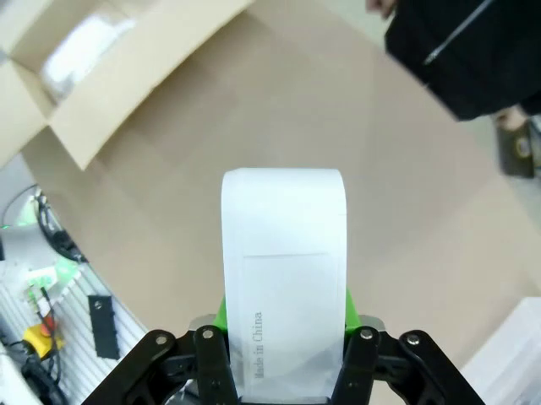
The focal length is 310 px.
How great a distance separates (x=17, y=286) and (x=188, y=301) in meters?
0.44

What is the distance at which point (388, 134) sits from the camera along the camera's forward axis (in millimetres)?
441

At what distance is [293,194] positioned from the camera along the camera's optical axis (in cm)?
10.2

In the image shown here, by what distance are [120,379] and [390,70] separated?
526 millimetres

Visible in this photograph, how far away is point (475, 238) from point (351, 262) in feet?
0.73

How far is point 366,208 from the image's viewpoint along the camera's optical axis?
1.431 feet

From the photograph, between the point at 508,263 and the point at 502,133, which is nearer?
the point at 508,263

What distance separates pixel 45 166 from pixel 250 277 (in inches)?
22.18

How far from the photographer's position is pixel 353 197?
438 mm

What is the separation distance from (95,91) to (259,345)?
0.40 m

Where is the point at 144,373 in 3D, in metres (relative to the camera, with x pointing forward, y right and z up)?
(0.082, -0.040, -0.053)

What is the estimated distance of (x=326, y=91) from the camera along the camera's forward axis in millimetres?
448

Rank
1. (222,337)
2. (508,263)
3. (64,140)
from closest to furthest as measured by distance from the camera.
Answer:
(222,337)
(64,140)
(508,263)

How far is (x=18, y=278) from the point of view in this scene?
1.565ft

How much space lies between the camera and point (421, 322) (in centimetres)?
42.1

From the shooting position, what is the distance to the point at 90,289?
1.943ft

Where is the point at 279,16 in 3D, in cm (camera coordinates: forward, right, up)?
(46.0, 1.5, 33.5)

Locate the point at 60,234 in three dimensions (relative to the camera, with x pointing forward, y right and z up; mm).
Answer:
(573, -472, -59)

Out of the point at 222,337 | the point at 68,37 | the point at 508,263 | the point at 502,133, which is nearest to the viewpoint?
the point at 222,337

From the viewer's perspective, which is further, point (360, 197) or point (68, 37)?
point (68, 37)

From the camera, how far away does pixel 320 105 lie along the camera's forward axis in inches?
17.63

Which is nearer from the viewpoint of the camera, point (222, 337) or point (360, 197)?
point (222, 337)

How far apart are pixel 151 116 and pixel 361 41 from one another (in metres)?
0.37
